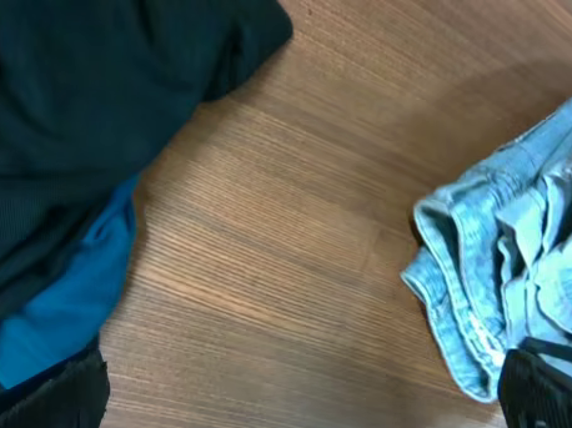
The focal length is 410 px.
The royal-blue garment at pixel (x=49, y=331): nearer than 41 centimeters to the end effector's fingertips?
Yes
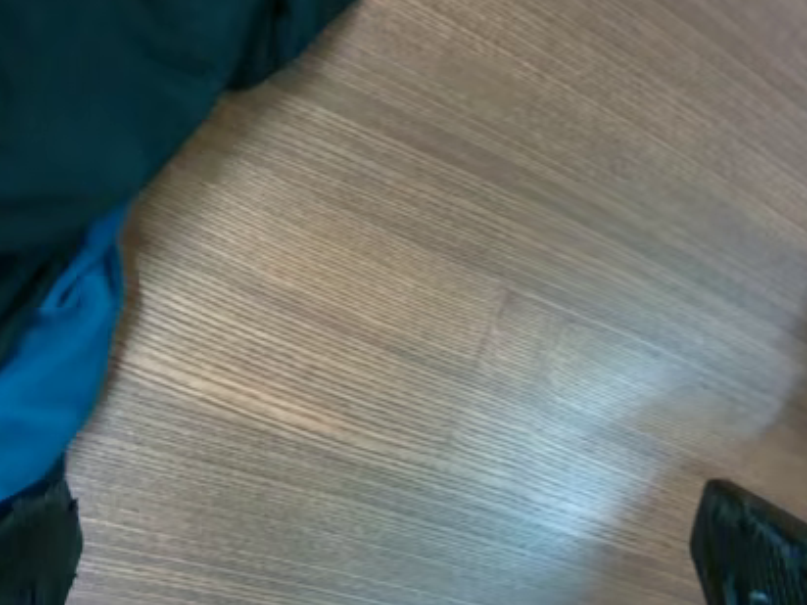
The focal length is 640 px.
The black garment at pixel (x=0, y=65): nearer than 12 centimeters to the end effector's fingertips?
No
